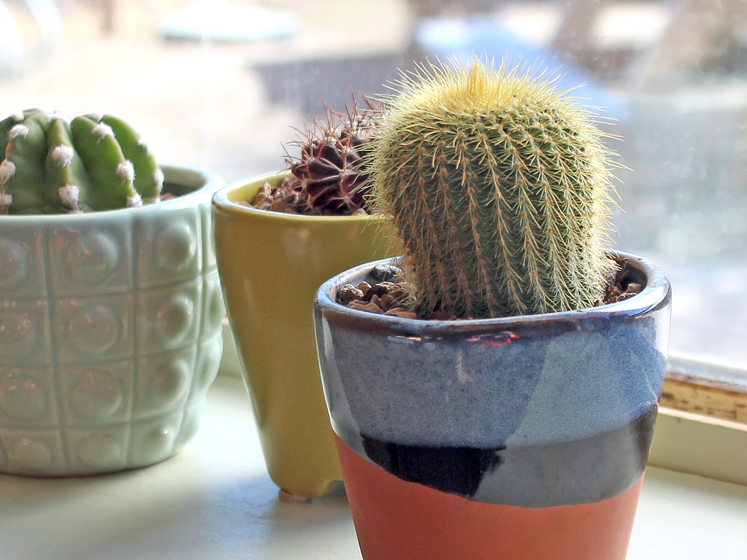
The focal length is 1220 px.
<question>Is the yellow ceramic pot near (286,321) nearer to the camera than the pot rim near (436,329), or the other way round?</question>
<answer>Looks like the pot rim.</answer>
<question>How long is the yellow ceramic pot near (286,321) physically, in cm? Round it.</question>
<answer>10 cm.</answer>
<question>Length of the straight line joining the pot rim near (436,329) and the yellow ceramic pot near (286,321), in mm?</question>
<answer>It's about 92 mm.</answer>
